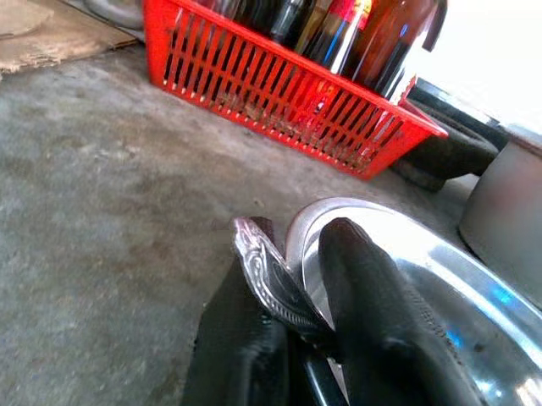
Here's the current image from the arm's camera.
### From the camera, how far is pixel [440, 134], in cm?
31.1

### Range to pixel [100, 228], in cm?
15.3

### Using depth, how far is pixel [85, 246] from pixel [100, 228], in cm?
1.3

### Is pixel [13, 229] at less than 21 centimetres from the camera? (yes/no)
yes

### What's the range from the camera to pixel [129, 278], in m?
0.138

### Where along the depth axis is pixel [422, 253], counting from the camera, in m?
0.183

